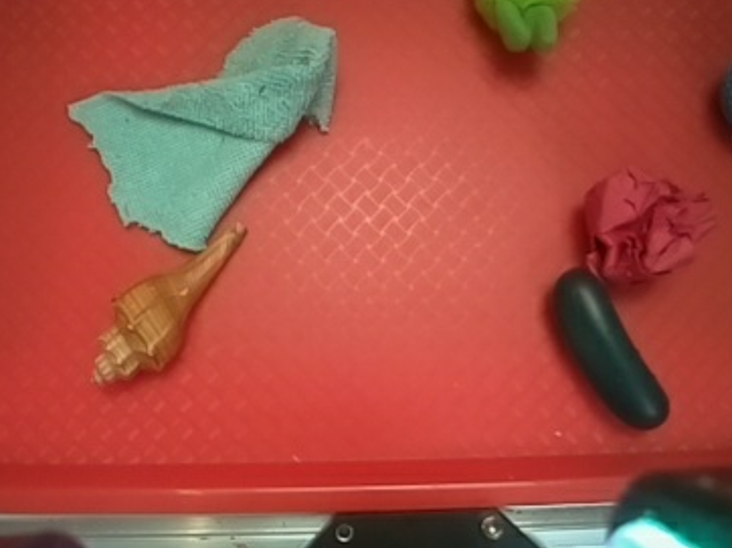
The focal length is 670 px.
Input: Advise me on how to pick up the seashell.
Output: Grip it gently around its wider body, as the thin end and the pointed tip could snap.
Input: Tell me if point (710, 265) is beyond 16 centimeters from the camera. Return a boolean.
Output: true
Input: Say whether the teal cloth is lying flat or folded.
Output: It is partly folded over on itself.
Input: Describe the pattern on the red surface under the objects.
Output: It has a raised crisscross pattern that looks like a basket weave.
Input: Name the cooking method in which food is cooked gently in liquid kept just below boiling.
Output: Simmering
